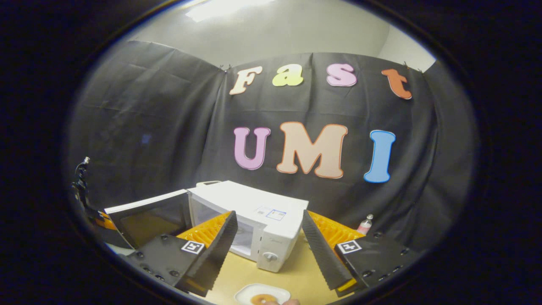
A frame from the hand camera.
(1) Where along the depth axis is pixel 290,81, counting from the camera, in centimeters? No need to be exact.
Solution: Somewhere near 79 centimeters.
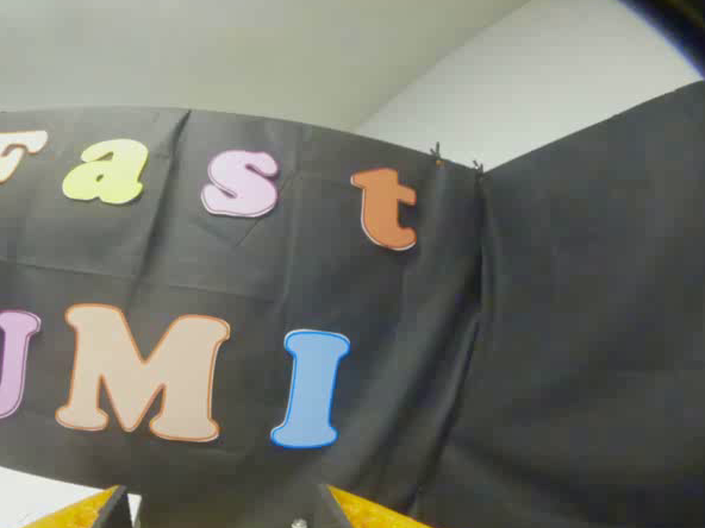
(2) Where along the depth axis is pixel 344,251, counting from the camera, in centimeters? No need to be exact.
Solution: Somewhere near 99 centimeters.
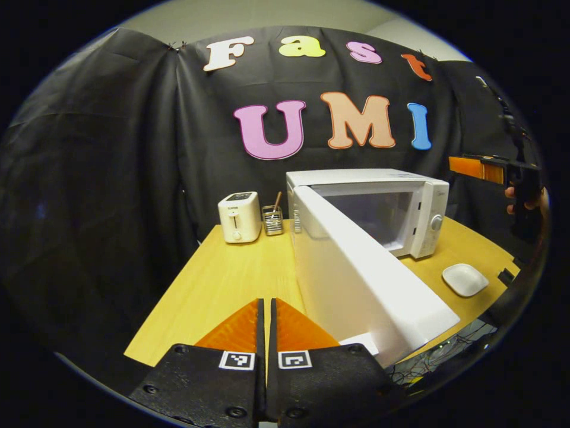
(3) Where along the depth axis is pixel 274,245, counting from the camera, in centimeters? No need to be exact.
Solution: Somewhere near 60 centimeters.
